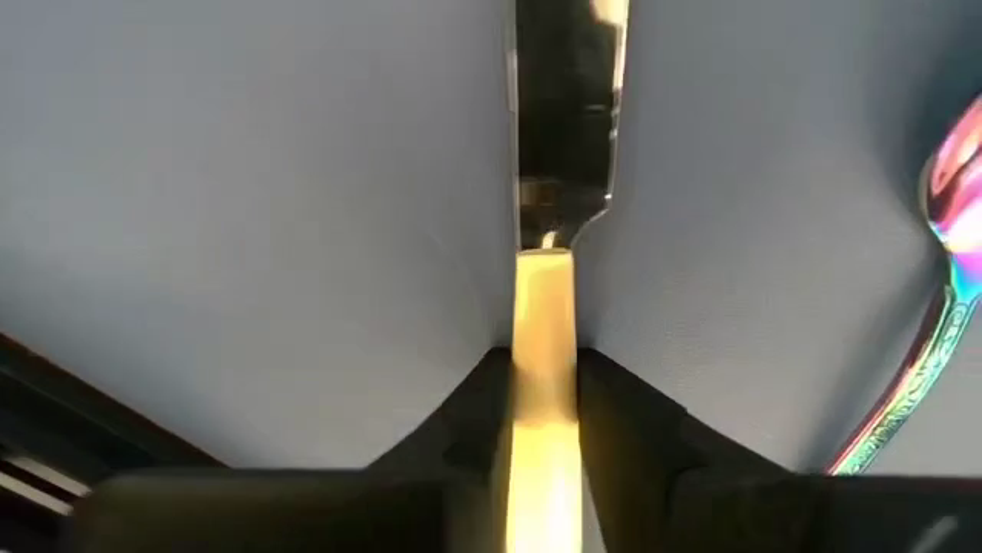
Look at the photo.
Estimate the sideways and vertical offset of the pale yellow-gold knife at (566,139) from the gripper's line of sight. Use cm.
Right 0.1 centimeters / up 5.0 centimeters.
